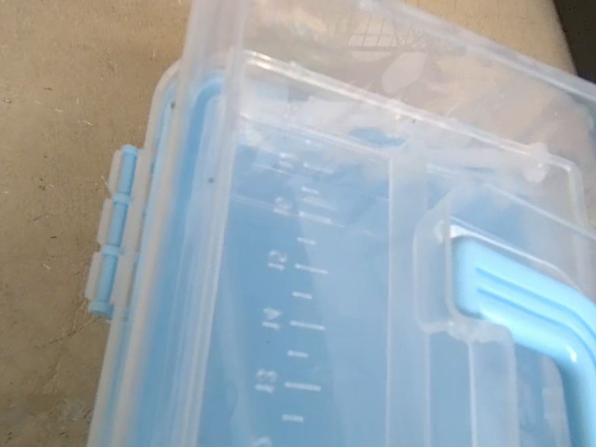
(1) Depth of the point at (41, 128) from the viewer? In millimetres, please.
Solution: It's about 212 mm away.
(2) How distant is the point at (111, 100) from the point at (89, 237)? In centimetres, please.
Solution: The distance is about 6.7 cm.
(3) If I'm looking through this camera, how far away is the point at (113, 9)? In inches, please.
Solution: About 9.8 in from the camera.
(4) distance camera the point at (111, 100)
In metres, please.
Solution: Roughly 0.228 m from the viewpoint.
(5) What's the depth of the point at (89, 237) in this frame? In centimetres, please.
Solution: The depth is 20.0 cm.
